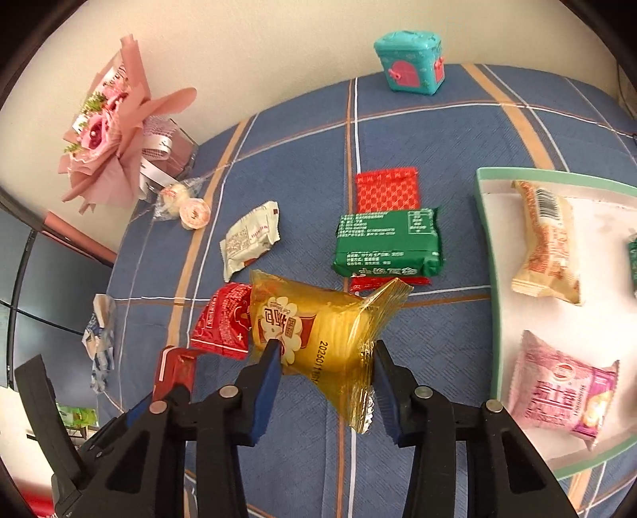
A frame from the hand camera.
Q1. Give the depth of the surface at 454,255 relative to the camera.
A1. 6.6 inches

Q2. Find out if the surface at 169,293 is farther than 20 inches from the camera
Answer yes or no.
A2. no

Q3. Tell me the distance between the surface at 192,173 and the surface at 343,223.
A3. 15.7 inches

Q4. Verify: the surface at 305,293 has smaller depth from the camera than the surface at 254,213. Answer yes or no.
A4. yes

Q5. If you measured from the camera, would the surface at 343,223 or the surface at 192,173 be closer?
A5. the surface at 343,223

